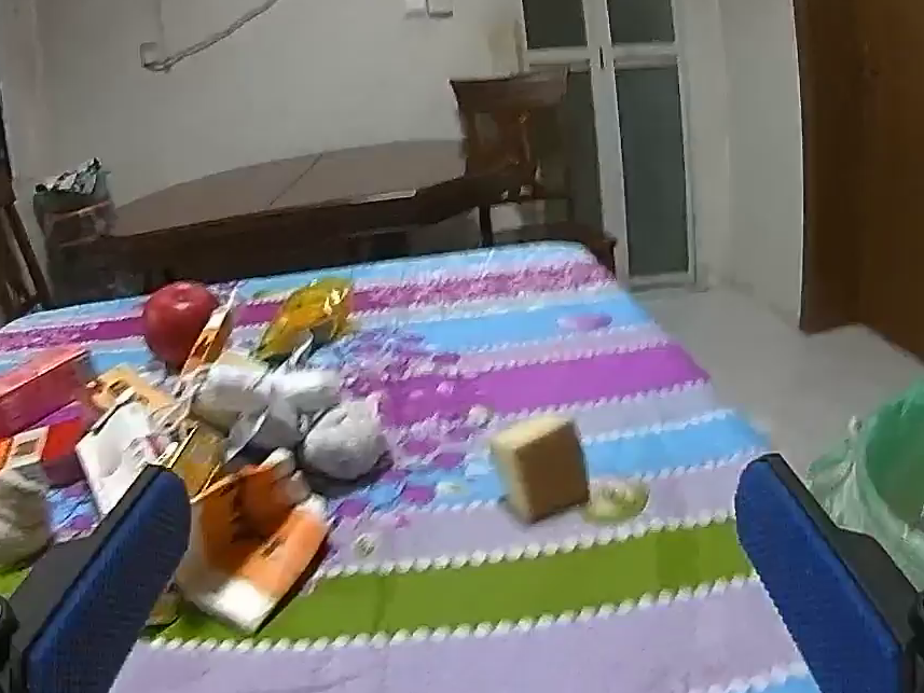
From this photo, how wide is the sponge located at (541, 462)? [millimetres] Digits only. 45
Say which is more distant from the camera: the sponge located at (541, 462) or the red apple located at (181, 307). red apple
